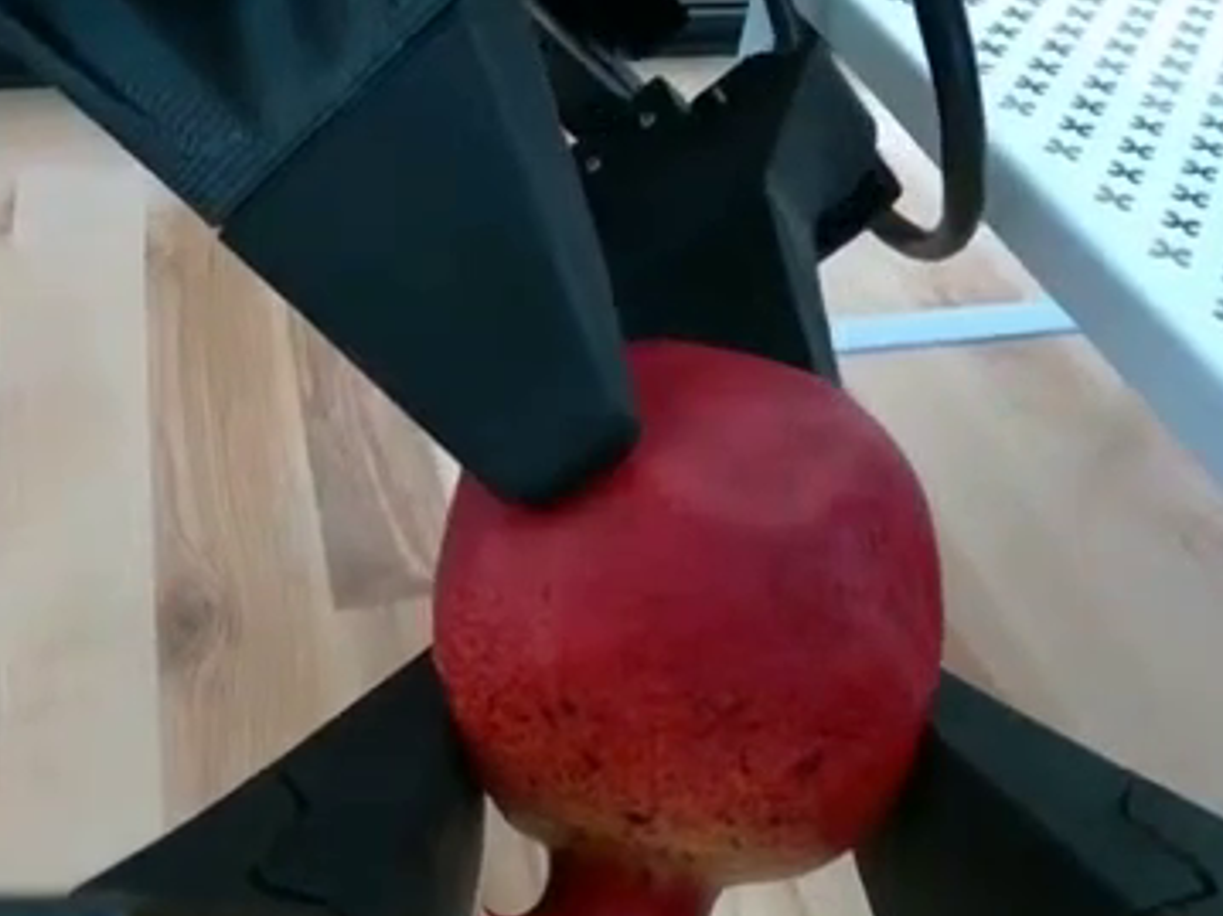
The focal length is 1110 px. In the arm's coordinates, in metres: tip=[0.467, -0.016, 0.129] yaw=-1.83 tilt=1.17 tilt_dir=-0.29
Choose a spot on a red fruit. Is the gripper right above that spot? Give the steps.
Red fruit: at (689, 618)
Going straight down, the gripper lands at: (667, 677)
Offset right in the picture ≈ -0.003 m
Offset up in the picture ≈ -0.014 m, ignoring height (the point only appears above the landing spot because of the viewpoint)
Picture right, in the arm's axes = (cos(yaw), sin(yaw)) = (cos(-1.83), sin(-1.83)) = (-0.256, -0.967)
Picture up, in the arm's axes = (-sin(yaw), cos(yaw)) = (0.967, -0.256)
Move = offset right × picture right + offset up × picture up = -0.003 × (-0.256, -0.967) + (-0.014) × (0.967, -0.256) = (-0.013, 0.006) m
New position = tip + move = (0.467, -0.016) + (-0.013, 0.006) = (0.454, -0.010) m
Length of the move = √((-0.013)² + 0.006²) = 0.014 m
Lined up (within 0.02 m)? 0.014 < 0.02, so yes
